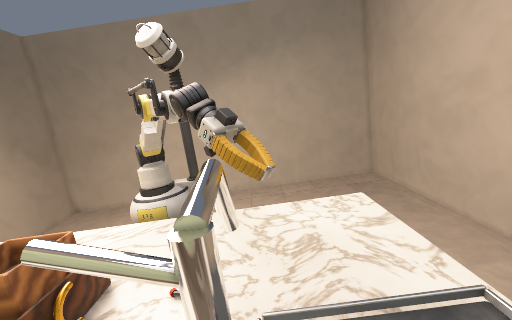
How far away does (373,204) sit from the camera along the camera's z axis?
899 millimetres

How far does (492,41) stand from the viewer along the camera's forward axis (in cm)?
188.4

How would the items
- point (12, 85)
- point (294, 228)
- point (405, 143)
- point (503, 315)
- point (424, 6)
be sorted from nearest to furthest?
point (503, 315), point (294, 228), point (424, 6), point (405, 143), point (12, 85)

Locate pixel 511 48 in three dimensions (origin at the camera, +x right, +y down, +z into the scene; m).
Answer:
(1.880, -0.821, 1.756)

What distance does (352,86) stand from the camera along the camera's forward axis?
3.946 metres

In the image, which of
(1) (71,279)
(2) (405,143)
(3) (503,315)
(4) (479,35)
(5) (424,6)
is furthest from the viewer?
(2) (405,143)

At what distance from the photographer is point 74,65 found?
3852mm

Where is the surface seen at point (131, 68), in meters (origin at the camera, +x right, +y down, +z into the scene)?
(-2.017, -1.482, 3.867)

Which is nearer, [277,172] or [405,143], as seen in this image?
[405,143]

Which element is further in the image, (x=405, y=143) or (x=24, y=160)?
(x=24, y=160)

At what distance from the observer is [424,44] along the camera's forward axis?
259.9 cm

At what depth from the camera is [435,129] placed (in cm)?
261.5

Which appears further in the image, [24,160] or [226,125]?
[24,160]

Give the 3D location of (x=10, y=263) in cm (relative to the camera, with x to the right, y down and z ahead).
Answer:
(-57.1, 24.1, 55.5)

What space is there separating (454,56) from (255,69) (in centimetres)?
254.0

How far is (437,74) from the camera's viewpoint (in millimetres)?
2479

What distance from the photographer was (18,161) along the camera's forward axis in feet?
11.281

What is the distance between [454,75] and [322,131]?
198.5cm

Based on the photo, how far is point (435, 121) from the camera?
2.598 meters

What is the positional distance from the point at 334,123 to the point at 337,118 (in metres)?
0.095

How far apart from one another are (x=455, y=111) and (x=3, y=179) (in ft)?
17.899

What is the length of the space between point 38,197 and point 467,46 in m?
5.653

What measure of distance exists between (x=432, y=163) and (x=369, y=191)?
85.8 centimetres
